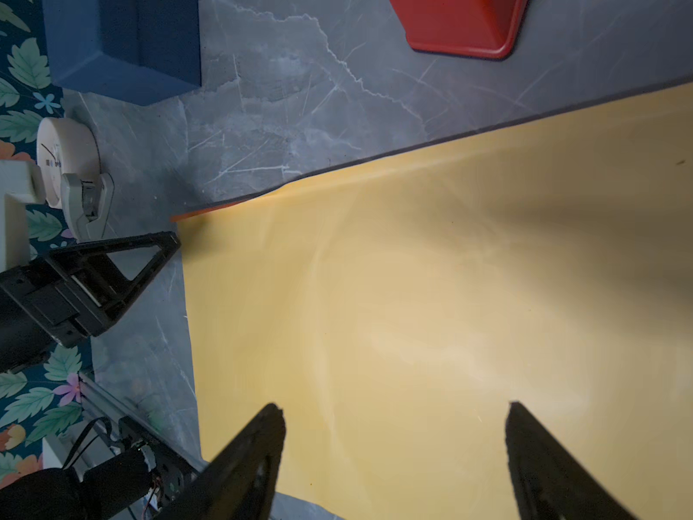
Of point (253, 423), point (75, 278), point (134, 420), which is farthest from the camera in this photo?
point (134, 420)

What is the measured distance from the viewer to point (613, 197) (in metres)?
0.120

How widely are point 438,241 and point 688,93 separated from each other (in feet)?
0.405

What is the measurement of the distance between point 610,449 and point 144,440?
567 mm

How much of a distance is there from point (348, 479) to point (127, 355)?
437 mm

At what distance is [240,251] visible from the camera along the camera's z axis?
301 millimetres

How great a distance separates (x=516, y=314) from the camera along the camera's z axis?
15.1cm

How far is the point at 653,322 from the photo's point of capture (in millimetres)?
116

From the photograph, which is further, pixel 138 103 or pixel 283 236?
pixel 138 103

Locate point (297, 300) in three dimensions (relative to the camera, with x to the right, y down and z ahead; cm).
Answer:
(-3.9, 3.2, 25.7)

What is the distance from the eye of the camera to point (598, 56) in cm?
11.8

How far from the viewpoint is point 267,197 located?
26.9 centimetres

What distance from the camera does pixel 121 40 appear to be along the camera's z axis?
27.4cm

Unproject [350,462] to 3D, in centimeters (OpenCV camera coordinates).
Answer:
(0.5, 15.1, 23.8)

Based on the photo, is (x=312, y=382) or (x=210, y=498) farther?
(x=312, y=382)

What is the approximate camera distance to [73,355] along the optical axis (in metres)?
0.648

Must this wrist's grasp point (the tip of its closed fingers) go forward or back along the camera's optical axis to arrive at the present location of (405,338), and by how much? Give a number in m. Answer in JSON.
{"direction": "forward", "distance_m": 0.101}

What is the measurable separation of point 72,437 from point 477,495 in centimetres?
74.0

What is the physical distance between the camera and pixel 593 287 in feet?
0.421

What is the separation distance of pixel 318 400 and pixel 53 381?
2.165 ft

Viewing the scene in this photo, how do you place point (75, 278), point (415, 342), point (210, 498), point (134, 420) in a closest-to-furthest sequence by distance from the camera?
point (210, 498) → point (415, 342) → point (75, 278) → point (134, 420)

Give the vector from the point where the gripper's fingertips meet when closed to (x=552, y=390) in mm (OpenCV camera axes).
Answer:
(97, 16, 48)

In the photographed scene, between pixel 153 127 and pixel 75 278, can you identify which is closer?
pixel 75 278

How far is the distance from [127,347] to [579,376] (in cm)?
59.3

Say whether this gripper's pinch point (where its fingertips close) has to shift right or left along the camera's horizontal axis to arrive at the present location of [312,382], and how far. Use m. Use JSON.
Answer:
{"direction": "left", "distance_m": 0.040}

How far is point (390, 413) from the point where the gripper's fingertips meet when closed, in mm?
128

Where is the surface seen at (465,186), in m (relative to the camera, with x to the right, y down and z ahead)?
(0.070, -0.040, 0.161)
